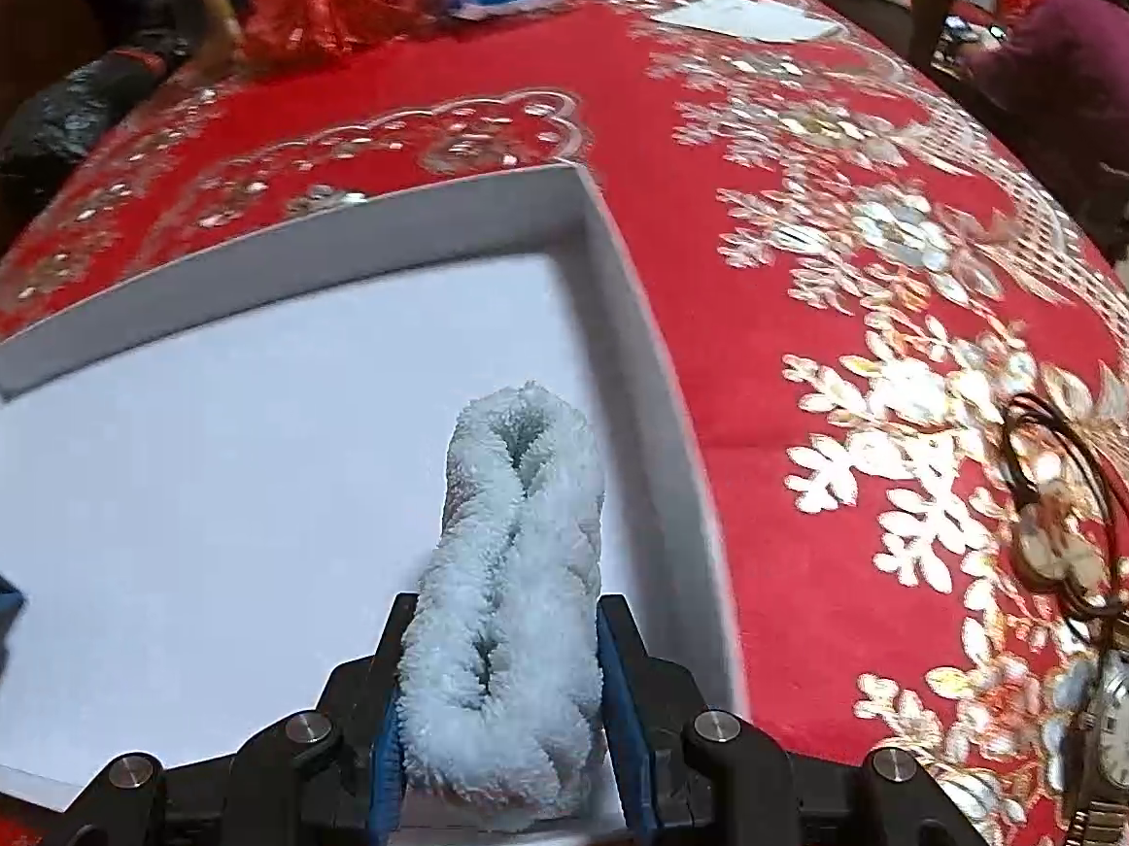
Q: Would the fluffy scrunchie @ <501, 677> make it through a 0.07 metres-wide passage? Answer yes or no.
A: Yes.
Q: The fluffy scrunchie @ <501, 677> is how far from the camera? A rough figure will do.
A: 0.09 metres.
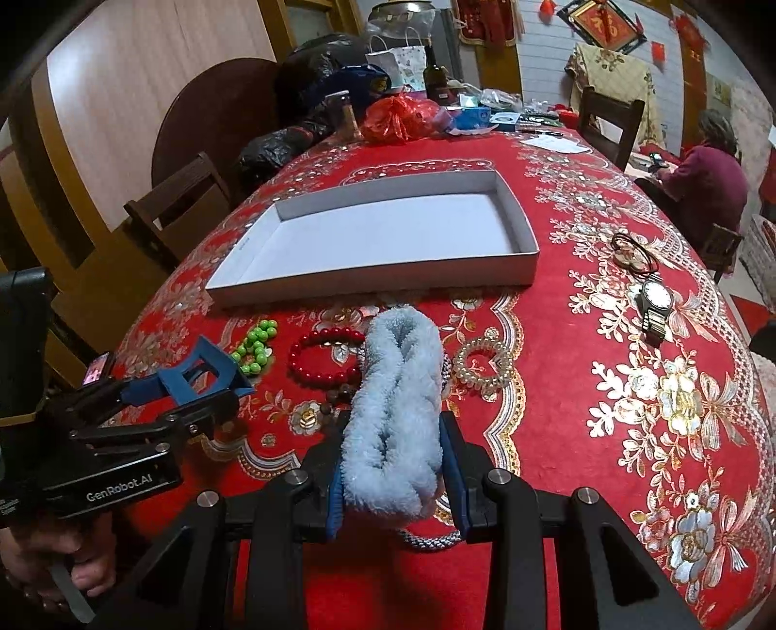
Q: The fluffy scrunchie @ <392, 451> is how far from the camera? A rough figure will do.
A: 0.09 metres.
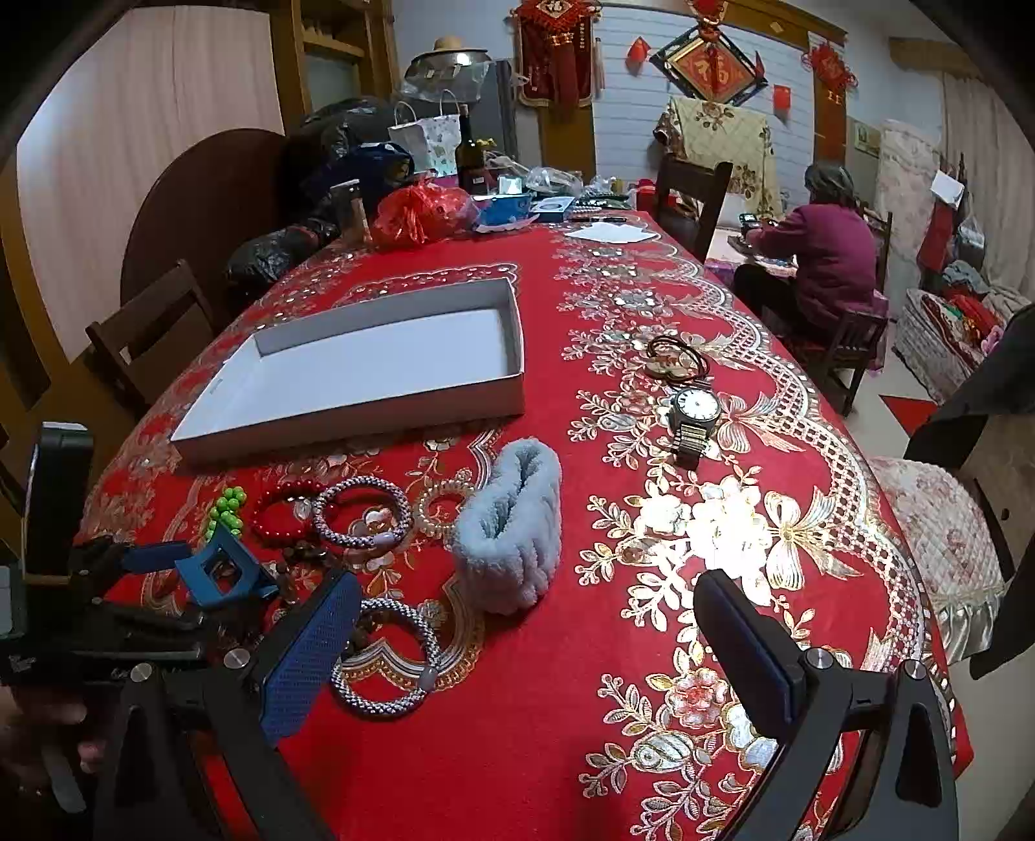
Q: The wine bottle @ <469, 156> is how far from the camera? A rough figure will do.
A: 0.83 metres.
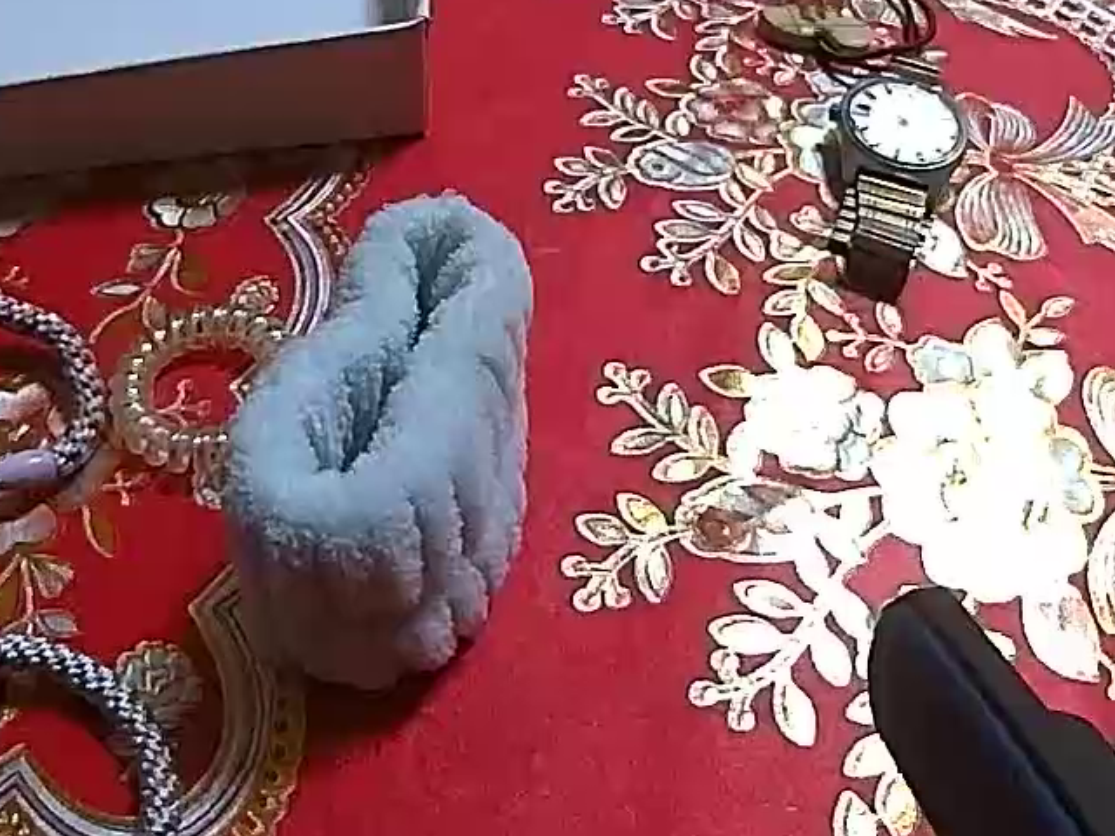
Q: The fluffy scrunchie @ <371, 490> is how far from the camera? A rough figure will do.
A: 0.15 metres.
